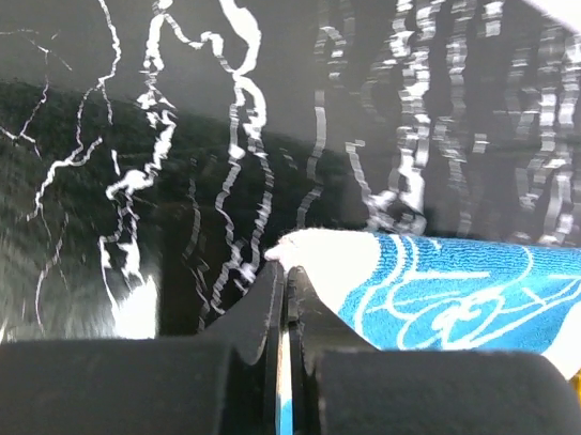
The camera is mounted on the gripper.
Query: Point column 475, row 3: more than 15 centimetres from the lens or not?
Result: yes
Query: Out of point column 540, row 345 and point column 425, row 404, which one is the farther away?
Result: point column 540, row 345
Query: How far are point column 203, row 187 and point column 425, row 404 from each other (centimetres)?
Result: 20.5 centimetres
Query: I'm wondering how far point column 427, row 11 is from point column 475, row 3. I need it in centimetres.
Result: 5.6 centimetres
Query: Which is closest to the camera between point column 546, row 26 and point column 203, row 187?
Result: point column 203, row 187
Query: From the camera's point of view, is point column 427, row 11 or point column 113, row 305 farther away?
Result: point column 427, row 11
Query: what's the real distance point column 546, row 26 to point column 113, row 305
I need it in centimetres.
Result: 42.0 centimetres
